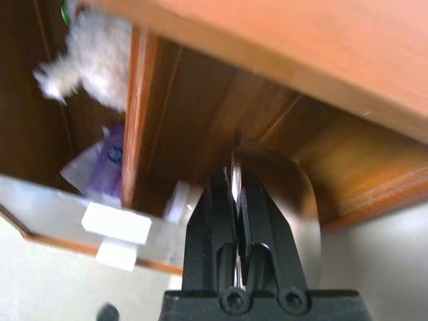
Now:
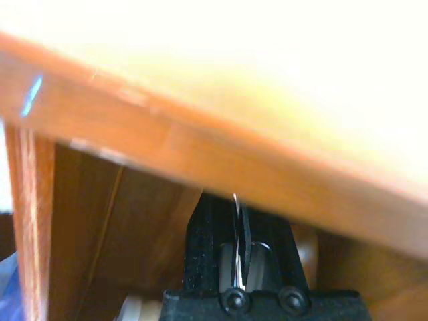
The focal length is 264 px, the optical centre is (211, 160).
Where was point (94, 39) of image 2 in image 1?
out of view
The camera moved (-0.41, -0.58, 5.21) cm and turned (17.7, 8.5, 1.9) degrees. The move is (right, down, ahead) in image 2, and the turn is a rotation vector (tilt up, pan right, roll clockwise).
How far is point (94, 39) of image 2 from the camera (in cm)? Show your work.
Same point in image 1: out of view, so can't triangulate
Estimated depth ~ 7.4 cm
